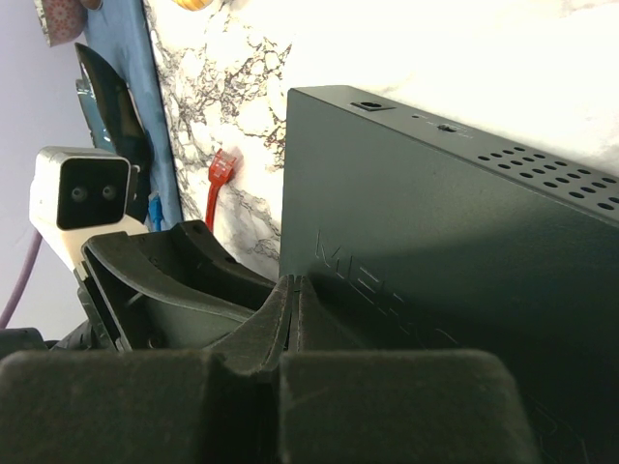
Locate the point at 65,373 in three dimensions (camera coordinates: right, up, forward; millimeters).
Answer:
(-22, -12, 33)

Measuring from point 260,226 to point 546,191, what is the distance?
179 mm

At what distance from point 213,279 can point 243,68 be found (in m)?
0.116

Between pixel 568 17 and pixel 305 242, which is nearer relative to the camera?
pixel 568 17

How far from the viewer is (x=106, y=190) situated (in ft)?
0.714

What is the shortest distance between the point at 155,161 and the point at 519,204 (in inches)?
14.30

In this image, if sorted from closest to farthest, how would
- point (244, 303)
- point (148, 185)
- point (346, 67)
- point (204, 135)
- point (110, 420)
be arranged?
point (110, 420), point (346, 67), point (244, 303), point (204, 135), point (148, 185)

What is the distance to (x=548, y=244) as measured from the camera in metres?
0.071

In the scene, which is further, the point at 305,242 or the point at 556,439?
the point at 305,242

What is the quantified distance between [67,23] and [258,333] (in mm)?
522

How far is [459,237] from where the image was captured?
8.6cm

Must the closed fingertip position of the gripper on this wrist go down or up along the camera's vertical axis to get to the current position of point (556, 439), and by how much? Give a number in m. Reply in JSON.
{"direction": "down", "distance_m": 0.024}

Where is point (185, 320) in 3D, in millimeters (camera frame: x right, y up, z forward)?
(-58, -40, 174)

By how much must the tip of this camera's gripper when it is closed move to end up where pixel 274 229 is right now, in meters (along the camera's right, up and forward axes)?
(-0.016, 0.022, 0.070)

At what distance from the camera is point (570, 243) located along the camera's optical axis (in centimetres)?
6.8

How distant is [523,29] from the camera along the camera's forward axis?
8.8 cm

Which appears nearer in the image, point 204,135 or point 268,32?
point 268,32

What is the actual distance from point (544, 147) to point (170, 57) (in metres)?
0.282

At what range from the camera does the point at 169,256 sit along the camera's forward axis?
0.218m

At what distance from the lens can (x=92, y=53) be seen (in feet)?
1.223

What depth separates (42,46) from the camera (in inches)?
20.35

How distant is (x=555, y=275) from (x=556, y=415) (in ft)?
0.101

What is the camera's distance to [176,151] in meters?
0.336

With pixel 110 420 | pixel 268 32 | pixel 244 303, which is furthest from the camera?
pixel 244 303

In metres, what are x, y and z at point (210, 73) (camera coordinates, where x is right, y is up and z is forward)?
(-0.064, 0.100, 0.237)

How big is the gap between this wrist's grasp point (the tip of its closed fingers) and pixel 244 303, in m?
0.063

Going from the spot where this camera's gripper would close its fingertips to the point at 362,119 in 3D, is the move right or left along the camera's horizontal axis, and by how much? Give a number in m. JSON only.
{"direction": "right", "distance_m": 0.020}
